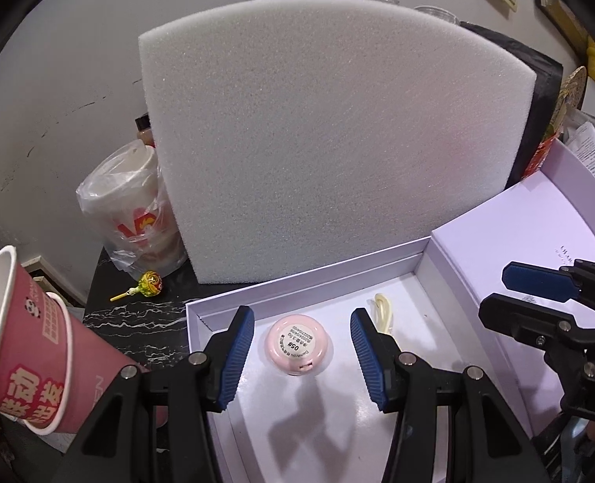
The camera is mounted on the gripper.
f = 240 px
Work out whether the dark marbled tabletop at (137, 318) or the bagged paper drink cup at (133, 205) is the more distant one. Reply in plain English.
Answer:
Comparing the bagged paper drink cup at (133, 205) and the dark marbled tabletop at (137, 318), the more distant object is the dark marbled tabletop.
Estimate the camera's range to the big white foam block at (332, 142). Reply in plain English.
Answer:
Seen from the camera, the big white foam block at (332, 142) lies at a depth of 158 mm.
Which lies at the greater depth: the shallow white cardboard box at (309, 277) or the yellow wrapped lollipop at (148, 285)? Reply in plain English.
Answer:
Between the shallow white cardboard box at (309, 277) and the yellow wrapped lollipop at (148, 285), the more distant from the lens is the yellow wrapped lollipop.
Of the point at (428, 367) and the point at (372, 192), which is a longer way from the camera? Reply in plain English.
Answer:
Measured from the camera, the farther of the point at (428, 367) and the point at (372, 192) is the point at (372, 192).
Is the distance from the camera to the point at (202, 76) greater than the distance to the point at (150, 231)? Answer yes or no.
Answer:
No.
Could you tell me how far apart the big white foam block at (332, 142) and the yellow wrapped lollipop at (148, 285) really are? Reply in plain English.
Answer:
Straight-line distance, the big white foam block at (332, 142) to the yellow wrapped lollipop at (148, 285): 222 mm.
